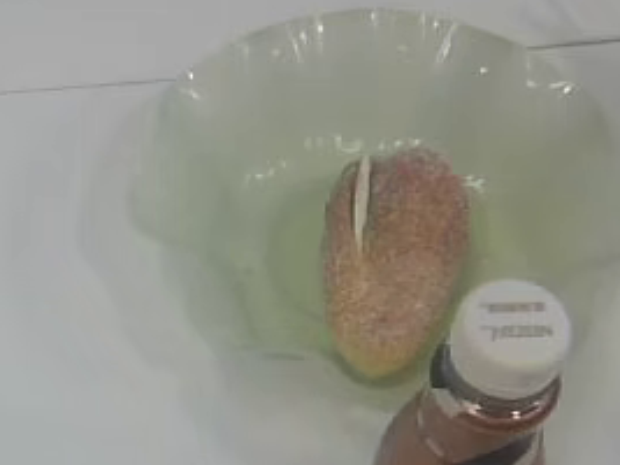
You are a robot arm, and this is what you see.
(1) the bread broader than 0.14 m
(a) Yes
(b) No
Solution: (b)
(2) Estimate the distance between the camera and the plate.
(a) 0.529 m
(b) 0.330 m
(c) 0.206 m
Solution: (a)
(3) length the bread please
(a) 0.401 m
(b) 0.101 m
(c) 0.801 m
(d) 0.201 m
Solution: (b)
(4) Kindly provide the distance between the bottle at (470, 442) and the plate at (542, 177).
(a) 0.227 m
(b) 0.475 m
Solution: (a)
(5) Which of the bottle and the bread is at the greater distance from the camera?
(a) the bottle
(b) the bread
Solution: (b)
